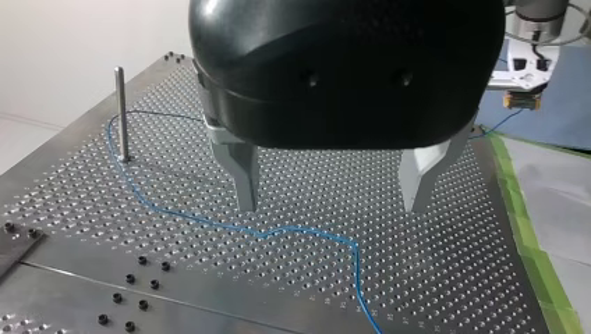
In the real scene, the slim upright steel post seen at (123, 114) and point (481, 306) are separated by 0.584 meters, point to point.
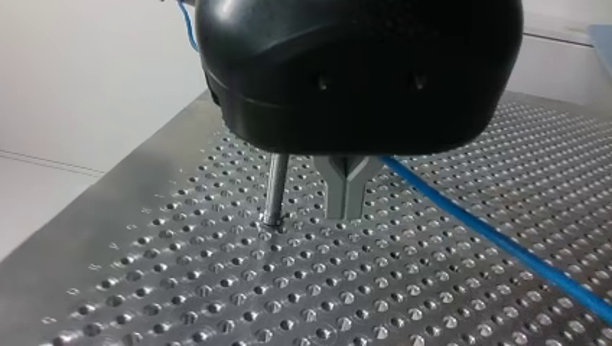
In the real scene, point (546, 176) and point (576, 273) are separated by 0.163 meters, point to point.
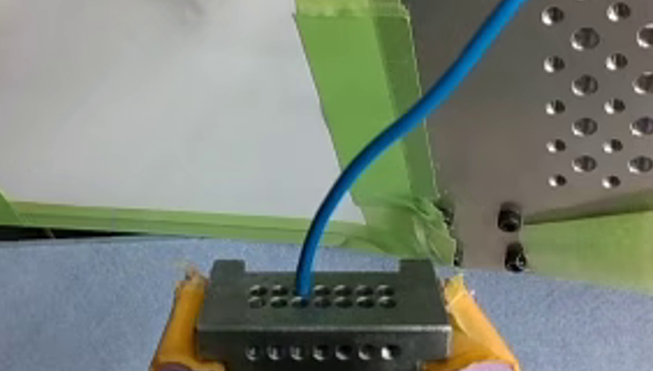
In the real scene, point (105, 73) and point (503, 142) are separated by 0.184 meters, point to point.
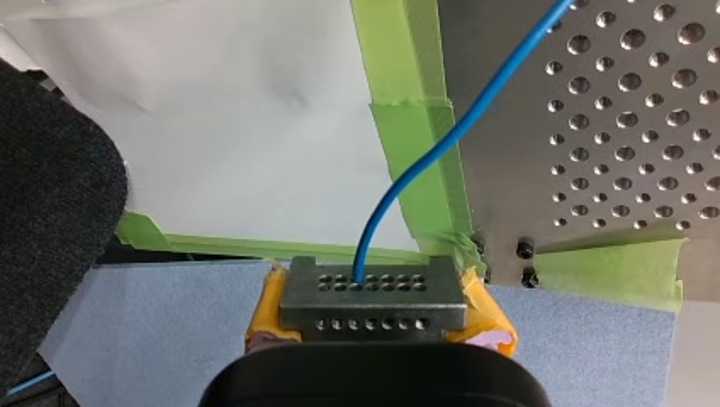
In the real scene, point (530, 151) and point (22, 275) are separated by 0.334 meters, point to point.
